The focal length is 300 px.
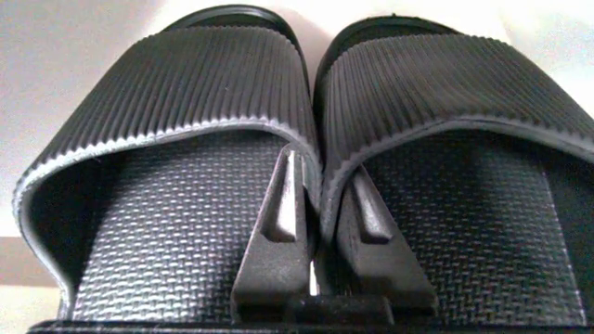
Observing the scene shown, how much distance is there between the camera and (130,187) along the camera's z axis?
0.429ft
